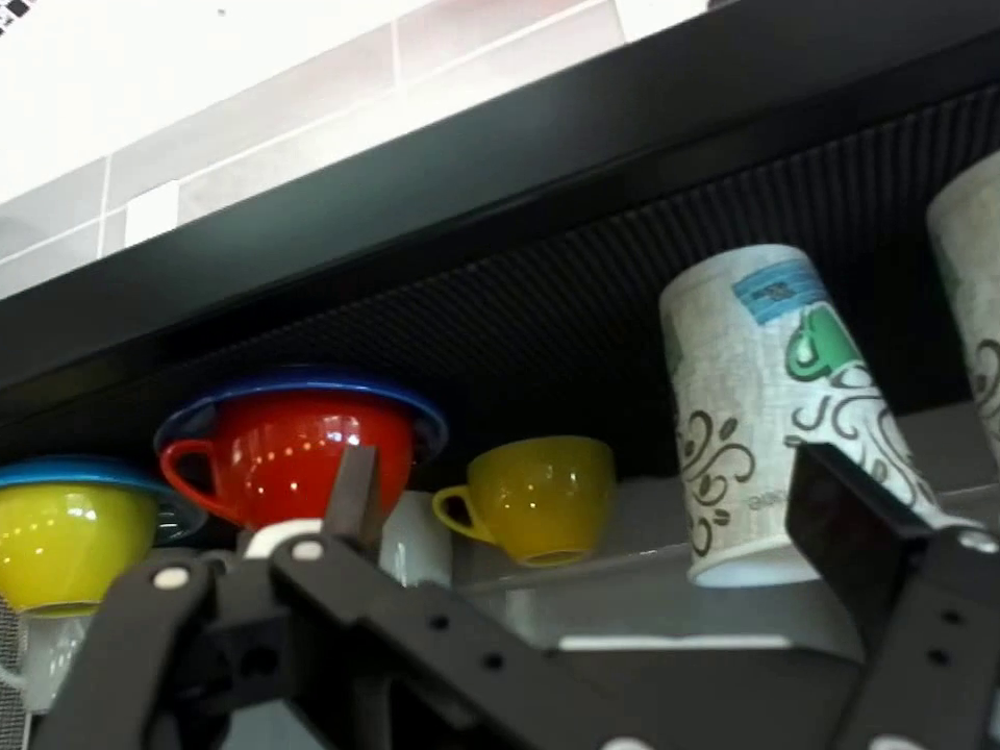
1. Which way should I push the red cup at (304,453) to get it closer to the patterned paper cup at (754,417): right or left, from the camera's view?
Right.
2. Is the list [the small yellow cup at (542,495), the red cup at (304,453)] already sorted by image x from largest to smallest, with x growing rightward?
Yes.
3. In the camera view, does sliding the patterned paper cup at (754,417) away from the small yellow cup at (542,495) mean moving it right or left?
Right.
4. To make the small yellow cup at (542,495) as far from the camera as the patterned paper cup at (754,417), which way would the small yellow cup at (542,495) need to move, toward the camera or away from the camera?
Toward the camera.
5. A laser rangefinder at the camera fires one pulse that strikes both the small yellow cup at (542,495) and the patterned paper cup at (754,417). Does the reflection off the small yellow cup at (542,495) come back earlier?
No.
